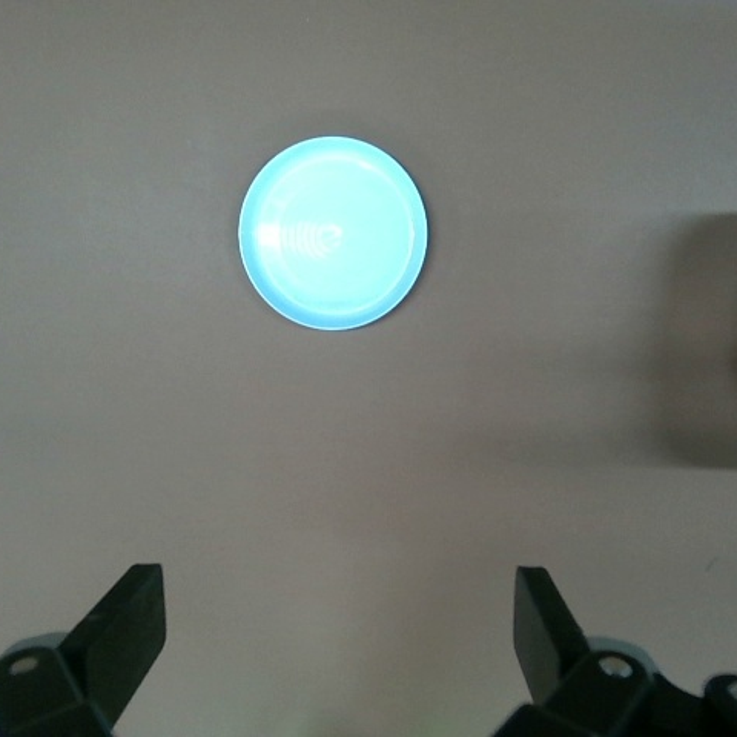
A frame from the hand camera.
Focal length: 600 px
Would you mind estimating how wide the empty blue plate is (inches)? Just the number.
7
